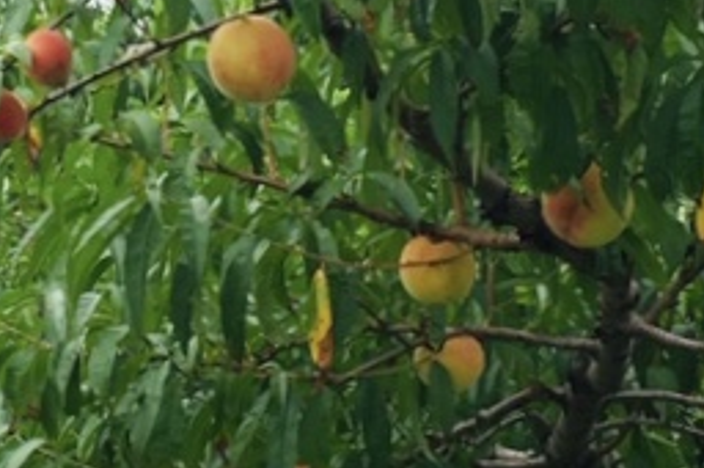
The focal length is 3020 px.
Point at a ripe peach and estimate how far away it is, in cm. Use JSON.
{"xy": [584, 213], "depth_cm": 226.6}
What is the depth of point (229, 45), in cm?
225.5
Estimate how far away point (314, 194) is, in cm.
244.6
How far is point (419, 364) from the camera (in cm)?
255.8
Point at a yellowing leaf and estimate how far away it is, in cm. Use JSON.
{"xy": [320, 323], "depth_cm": 246.4}
